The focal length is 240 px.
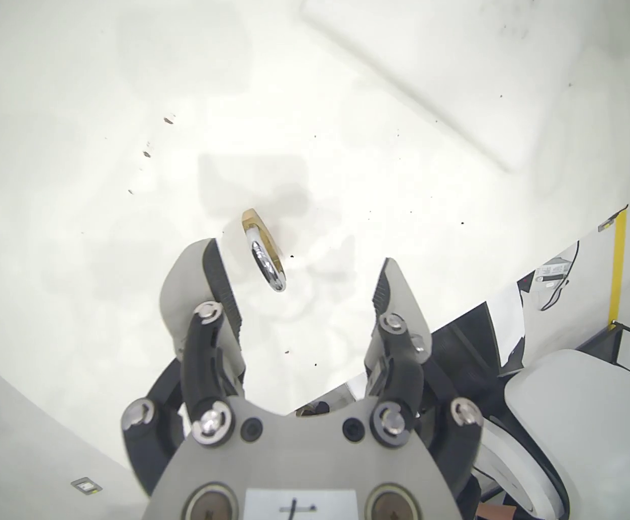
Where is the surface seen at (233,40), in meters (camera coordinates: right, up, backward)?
(-0.046, 0.125, -0.131)

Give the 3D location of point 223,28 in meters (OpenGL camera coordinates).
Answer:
(-0.051, 0.131, -0.127)

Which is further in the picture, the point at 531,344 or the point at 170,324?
the point at 531,344

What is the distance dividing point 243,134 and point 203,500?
0.17 m

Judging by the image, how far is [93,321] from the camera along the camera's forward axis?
170 mm

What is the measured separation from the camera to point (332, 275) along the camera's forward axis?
199mm

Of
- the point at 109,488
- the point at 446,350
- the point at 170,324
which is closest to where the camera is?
the point at 170,324

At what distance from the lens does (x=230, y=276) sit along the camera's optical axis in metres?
0.18

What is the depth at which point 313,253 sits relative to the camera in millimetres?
189

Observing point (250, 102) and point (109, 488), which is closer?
point (250, 102)

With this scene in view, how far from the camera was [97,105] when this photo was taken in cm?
12.7

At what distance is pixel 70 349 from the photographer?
17.3cm

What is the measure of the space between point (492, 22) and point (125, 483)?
76.00 inches

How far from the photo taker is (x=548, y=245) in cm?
23.9

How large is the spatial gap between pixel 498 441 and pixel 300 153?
0.47 m

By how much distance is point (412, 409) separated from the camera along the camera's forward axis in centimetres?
6.3

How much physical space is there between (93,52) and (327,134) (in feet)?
0.47
